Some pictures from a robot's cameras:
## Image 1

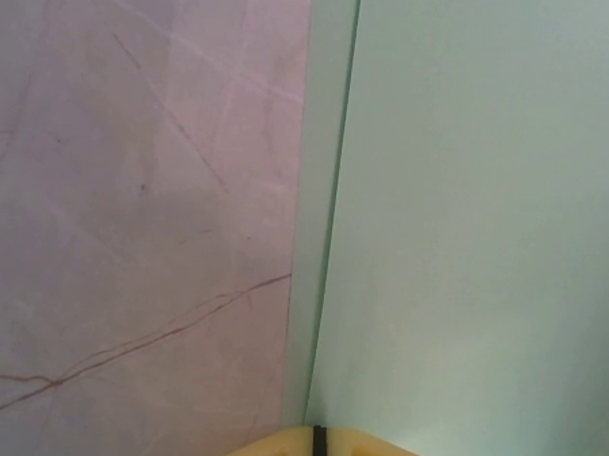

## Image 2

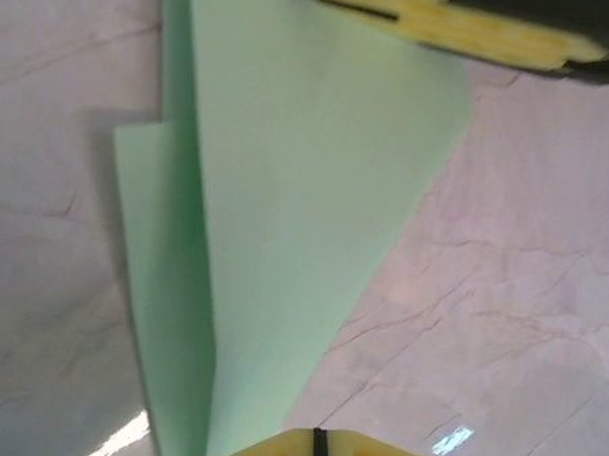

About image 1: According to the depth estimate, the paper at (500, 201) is 9.4 centimeters from the camera.
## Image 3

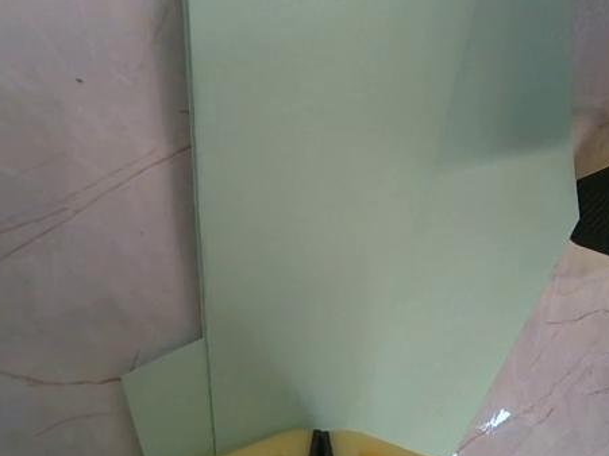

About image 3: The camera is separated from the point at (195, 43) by 7.6 centimeters.
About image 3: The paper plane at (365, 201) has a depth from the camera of 9.5 centimeters.
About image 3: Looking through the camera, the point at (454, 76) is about 10.4 centimeters away.
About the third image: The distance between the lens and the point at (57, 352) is 7.0 centimeters.
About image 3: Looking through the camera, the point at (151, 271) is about 7.6 centimeters away.
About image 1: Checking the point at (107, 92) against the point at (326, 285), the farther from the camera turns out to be the point at (326, 285).
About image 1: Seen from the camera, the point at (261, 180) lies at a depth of 7.4 centimeters.
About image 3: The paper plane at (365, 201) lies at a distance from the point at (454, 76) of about 3.2 centimeters.
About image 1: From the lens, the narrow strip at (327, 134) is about 7.6 centimeters away.
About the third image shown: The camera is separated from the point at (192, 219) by 7.8 centimeters.
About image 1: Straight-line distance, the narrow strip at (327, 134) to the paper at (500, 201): 3.7 centimeters.
